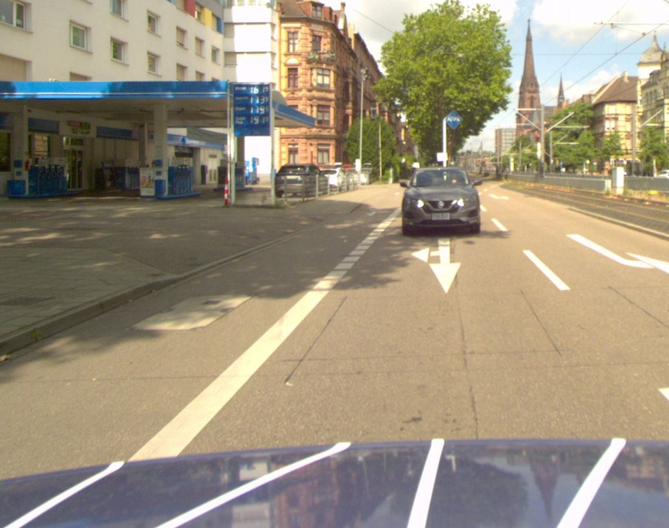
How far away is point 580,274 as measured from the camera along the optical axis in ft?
25.3

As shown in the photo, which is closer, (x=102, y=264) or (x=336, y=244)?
(x=102, y=264)

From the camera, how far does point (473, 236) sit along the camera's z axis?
12.6 m

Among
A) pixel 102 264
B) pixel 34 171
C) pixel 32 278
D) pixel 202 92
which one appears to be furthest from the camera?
pixel 34 171

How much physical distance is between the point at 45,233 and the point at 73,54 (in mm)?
20369

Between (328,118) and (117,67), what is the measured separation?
20.8 meters

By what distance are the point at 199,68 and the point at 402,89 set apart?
70.7 feet

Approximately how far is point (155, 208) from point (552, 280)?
17.2m

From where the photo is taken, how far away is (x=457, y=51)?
179ft

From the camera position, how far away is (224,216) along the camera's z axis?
17.7 meters

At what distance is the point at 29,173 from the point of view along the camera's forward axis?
27.7 meters

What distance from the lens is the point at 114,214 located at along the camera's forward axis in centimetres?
1960

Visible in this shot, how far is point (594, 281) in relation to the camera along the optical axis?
280 inches

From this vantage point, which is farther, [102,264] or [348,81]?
[348,81]

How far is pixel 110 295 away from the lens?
793 centimetres

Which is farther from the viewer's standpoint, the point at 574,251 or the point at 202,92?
the point at 202,92

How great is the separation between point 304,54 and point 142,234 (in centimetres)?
4055

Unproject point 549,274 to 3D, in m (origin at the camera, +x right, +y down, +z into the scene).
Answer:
(3.28, 0.20, 7.75)

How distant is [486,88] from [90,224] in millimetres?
44204

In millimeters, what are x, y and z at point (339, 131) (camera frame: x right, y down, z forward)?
(823, -13855, 55841)

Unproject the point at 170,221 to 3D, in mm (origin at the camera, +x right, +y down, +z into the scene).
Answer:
(-4578, -1343, 16980)

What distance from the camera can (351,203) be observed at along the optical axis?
23111 mm

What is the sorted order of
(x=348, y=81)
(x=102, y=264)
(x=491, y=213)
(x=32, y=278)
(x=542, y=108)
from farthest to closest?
(x=348, y=81)
(x=542, y=108)
(x=491, y=213)
(x=102, y=264)
(x=32, y=278)
